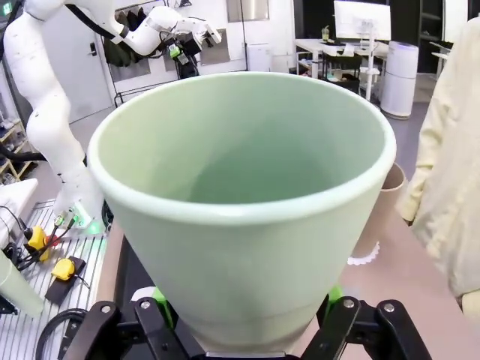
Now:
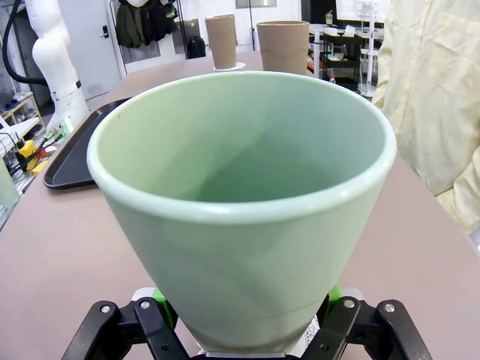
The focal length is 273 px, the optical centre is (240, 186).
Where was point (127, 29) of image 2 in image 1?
[116, 47]
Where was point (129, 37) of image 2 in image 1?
[118, 55]
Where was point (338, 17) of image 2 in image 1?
[337, 35]
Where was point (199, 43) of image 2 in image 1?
[191, 62]
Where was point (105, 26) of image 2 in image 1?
[92, 44]
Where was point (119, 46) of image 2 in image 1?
[108, 65]
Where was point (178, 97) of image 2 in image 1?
moved
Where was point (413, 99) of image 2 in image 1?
[464, 213]
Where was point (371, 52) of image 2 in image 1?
[371, 70]
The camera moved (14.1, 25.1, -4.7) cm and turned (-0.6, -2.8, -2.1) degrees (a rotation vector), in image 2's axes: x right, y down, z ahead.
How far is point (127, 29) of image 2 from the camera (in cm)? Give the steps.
Same point in image 1: (116, 47)
Lens distortion: too large to triangulate
Depth ≈ 317.7 cm
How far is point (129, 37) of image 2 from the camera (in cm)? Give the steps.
Same point in image 1: (118, 55)
Lens distortion: too large to triangulate
Depth ≈ 326.0 cm
